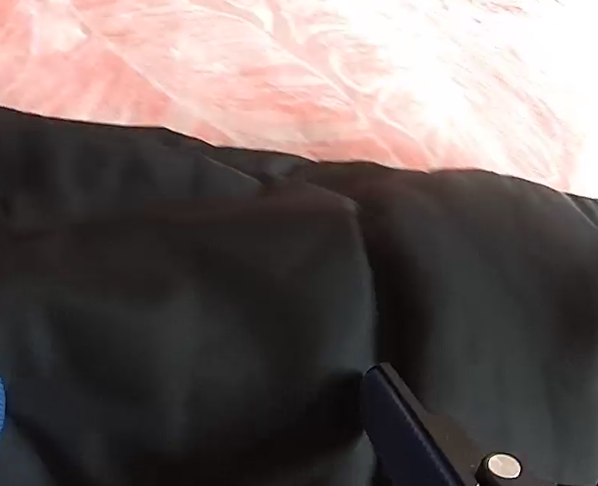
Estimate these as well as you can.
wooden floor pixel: Wooden floor not found.
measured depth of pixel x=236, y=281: 0.13 metres.
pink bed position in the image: x=260, y=35
